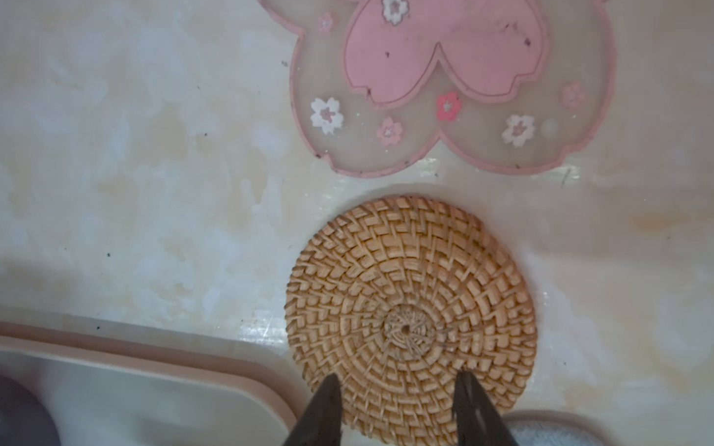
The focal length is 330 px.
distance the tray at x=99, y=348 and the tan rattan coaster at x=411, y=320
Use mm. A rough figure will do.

171

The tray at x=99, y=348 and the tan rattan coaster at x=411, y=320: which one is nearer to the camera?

tan rattan coaster

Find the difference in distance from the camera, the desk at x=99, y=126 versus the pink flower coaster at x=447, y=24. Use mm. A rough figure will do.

55

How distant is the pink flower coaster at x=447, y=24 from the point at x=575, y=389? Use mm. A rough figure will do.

148

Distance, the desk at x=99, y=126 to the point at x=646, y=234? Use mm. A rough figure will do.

241

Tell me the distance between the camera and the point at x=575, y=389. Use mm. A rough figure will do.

132

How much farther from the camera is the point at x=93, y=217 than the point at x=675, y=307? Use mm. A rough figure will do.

71

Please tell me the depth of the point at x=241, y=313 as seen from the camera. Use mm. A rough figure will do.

171

